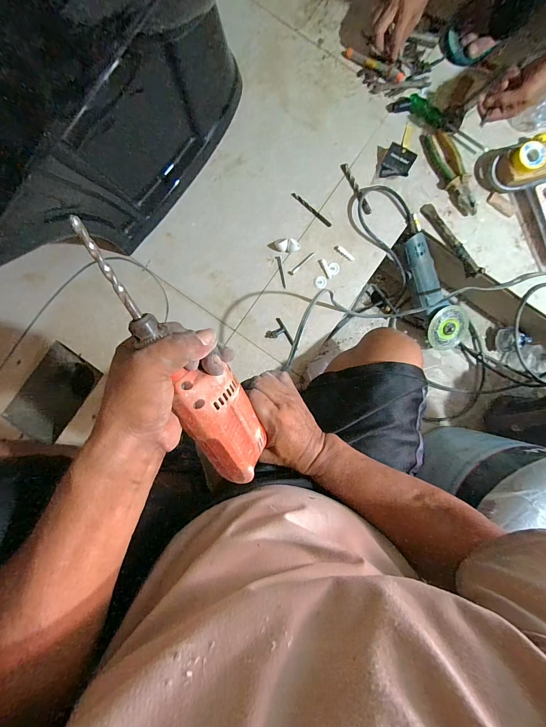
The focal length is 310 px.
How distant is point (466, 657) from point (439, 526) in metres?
0.170

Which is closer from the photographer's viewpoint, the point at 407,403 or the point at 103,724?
the point at 103,724

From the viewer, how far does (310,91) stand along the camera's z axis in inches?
25.91

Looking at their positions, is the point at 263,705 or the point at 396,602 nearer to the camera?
the point at 263,705

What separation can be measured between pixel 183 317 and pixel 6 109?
14.62 inches

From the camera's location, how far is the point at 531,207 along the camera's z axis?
64.0 cm

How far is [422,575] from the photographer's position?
32.5 centimetres

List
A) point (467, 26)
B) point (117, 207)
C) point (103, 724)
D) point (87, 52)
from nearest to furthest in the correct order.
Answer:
point (103, 724) → point (87, 52) → point (117, 207) → point (467, 26)

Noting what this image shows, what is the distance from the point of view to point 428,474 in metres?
0.621

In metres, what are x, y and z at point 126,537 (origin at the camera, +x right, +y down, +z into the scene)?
(-0.126, 0.149, 0.267)

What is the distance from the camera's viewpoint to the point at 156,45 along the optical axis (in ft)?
1.568

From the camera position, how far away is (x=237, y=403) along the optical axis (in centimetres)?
31.8

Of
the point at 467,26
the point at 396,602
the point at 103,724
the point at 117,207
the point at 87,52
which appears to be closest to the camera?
the point at 103,724

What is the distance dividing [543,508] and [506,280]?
18.91 inches

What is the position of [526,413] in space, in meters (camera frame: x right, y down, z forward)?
(0.535, 0.107, 0.655)

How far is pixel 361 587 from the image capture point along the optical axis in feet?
0.732

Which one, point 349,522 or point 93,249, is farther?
point 349,522

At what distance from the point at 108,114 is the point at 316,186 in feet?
1.279

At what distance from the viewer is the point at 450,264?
0.665m

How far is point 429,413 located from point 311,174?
62.7 centimetres

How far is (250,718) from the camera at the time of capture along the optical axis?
155 millimetres

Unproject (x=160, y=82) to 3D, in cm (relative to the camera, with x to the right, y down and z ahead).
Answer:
(-18.6, -46.4, 51.3)

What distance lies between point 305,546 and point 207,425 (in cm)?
14.6
